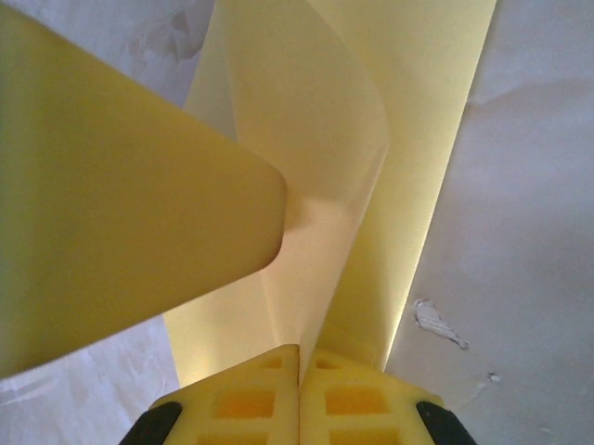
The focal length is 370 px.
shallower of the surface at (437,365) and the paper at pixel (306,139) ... The surface at (437,365).
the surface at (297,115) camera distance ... 0.10 m.
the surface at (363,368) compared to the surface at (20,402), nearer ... The surface at (363,368).
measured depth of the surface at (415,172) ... 0.08 m.
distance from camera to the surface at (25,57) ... 0.03 m.
